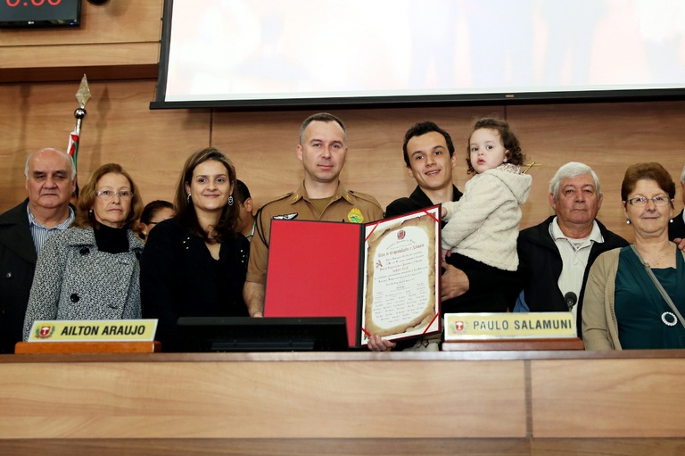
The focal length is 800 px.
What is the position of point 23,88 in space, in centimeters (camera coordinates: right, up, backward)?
(-184, 80, -464)

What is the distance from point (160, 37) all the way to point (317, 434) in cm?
304

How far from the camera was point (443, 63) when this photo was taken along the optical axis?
4.03 meters

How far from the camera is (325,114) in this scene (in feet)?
10.2

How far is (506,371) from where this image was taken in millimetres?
1902

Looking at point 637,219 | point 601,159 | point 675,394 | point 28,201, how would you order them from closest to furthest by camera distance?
point 675,394
point 637,219
point 28,201
point 601,159

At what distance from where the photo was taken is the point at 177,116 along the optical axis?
4.41m

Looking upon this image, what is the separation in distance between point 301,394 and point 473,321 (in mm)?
470

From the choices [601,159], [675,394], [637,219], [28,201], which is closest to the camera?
[675,394]

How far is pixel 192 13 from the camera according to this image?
423 centimetres

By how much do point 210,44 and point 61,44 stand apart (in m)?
0.88

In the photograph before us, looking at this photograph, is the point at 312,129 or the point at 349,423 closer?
the point at 349,423

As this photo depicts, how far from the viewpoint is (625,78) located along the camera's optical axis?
3.91 metres

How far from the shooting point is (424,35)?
4066 mm

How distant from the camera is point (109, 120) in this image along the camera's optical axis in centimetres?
449

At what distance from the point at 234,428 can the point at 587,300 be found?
4.45ft

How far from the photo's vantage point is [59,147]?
14.7 feet

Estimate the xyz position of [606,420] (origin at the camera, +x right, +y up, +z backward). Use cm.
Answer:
(61, -44, -184)

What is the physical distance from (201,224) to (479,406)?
1387 mm

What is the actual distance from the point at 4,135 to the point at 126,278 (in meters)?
2.11

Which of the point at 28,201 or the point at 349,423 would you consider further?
the point at 28,201

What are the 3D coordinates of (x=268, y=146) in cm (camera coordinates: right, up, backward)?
(-40, 43, -428)

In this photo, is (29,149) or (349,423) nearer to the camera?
(349,423)
